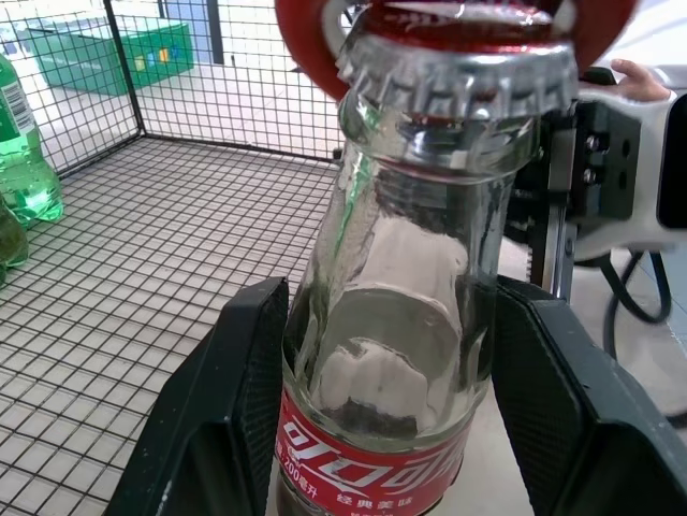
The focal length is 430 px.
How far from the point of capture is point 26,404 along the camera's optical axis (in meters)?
0.196

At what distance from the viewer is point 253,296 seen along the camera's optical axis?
0.298ft

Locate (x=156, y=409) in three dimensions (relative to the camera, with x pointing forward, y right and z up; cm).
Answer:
(6.3, -2.8, -2.3)

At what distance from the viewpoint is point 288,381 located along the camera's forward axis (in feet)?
0.316

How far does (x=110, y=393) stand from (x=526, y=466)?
195mm

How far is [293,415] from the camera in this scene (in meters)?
0.093

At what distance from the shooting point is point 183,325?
0.243 m

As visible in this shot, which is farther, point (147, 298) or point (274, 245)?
point (274, 245)

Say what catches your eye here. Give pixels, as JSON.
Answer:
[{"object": "crimped cap", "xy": [456, 63]}]

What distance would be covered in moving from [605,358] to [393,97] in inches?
2.05

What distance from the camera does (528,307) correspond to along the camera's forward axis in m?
0.080

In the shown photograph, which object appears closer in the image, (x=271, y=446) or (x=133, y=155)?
(x=271, y=446)

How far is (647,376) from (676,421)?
1.05 inches

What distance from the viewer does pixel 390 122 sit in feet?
0.214

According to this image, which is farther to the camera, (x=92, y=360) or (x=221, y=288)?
(x=221, y=288)

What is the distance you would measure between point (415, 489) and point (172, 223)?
28.8cm

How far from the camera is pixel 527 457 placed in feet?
0.256

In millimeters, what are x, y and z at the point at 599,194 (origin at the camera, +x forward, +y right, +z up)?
(131, 80, 20)
